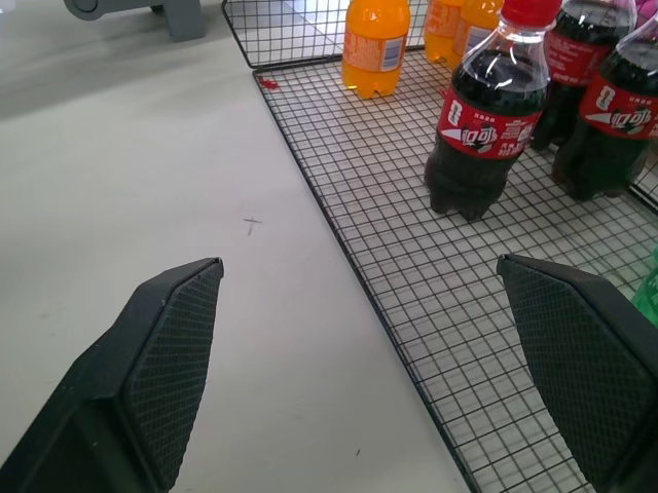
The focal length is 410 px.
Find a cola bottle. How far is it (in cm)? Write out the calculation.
Location: (495, 102)
Endpoints: (450, 90), (537, 119)
Apparent span = sqrt((537 - 450)**2 + (119 - 90)**2) = 92 px
Actual span ~ 5.6 cm
Distance from the camera = focal length * actual span / apparent span = 410 * 5.6 / 92 = 25.0 cm
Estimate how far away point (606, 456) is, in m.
0.065
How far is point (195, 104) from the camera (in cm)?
40.1
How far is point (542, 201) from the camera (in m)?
0.333
